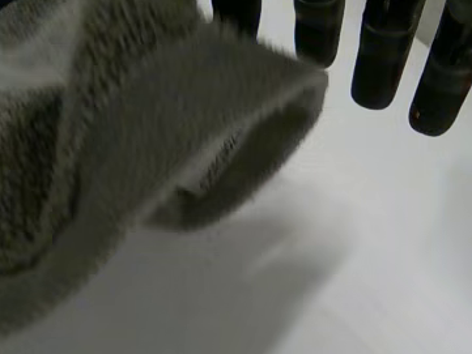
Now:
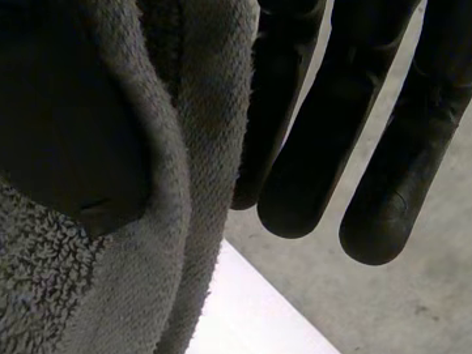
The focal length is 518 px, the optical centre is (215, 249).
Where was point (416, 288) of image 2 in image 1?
out of view
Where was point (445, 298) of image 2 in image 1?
out of view
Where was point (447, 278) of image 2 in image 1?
out of view
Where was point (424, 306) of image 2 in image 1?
out of view
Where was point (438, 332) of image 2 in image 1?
out of view
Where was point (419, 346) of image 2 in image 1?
out of view
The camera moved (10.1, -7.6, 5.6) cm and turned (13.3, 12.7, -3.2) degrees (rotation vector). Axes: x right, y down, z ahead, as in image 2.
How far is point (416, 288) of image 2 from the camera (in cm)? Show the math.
In image 1: out of view, so can't triangulate
Estimated depth ≈ 58.9 cm
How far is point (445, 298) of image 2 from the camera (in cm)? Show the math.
In image 1: out of view, so can't triangulate
Estimated depth ≈ 57.9 cm
